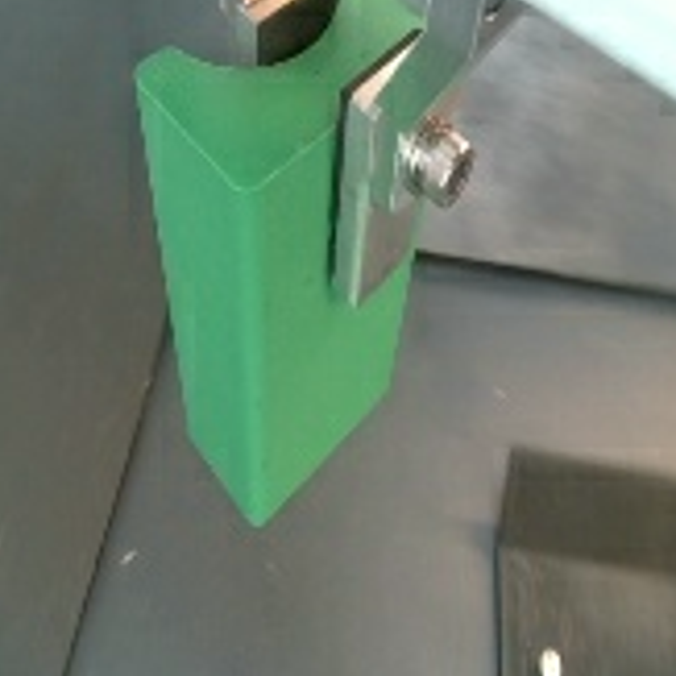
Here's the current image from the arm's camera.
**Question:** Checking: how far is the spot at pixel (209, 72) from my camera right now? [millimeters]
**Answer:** 133 millimeters.

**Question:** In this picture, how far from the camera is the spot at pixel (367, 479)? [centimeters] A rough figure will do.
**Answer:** 36 centimeters.

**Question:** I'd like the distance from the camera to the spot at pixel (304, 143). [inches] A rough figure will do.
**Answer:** 5 inches.

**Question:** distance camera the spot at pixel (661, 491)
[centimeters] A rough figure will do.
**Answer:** 33 centimeters.

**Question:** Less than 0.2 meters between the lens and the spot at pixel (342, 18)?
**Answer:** Yes.

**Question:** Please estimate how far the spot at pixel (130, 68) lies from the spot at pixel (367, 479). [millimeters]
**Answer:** 252 millimeters.

